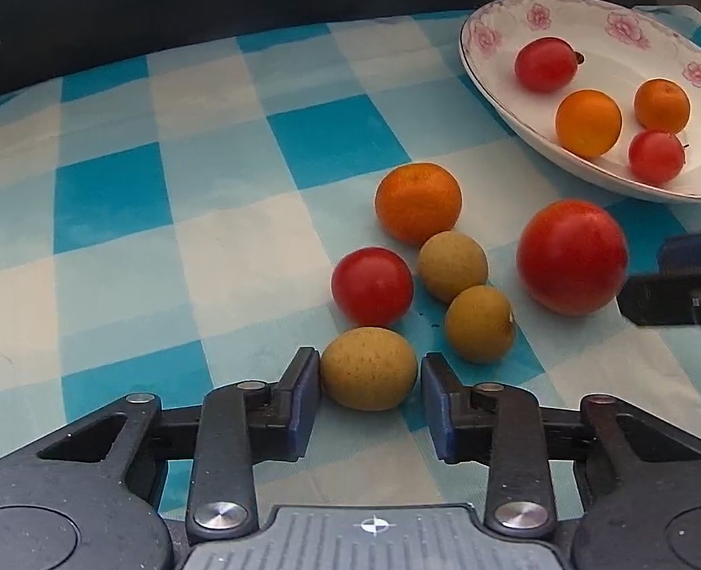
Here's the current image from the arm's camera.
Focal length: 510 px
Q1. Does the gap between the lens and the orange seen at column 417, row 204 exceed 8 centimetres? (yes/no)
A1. Yes

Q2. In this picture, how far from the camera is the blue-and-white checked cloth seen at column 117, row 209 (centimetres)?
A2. 20.1

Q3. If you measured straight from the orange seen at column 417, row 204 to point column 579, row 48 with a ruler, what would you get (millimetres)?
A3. 184

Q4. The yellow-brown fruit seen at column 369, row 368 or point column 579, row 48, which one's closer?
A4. yellow-brown fruit seen at column 369, row 368

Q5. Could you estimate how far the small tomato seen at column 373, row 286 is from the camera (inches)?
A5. 6.4

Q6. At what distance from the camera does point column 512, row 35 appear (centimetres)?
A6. 25.8

